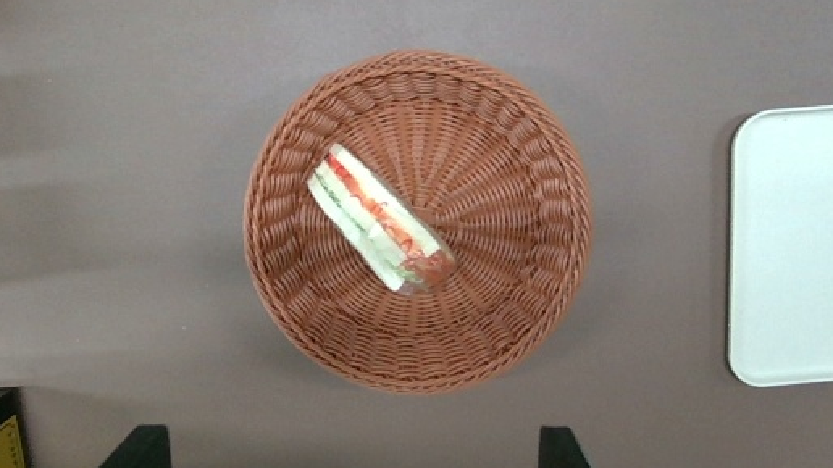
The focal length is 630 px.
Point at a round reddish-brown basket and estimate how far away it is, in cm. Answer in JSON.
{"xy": [507, 155], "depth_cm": 55.8}
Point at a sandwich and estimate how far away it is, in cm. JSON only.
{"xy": [378, 221], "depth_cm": 48.6}
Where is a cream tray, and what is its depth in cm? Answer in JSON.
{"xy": [830, 244], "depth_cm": 58.4}
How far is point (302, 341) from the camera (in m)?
0.549
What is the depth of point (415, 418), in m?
0.617
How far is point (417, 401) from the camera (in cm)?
61.4
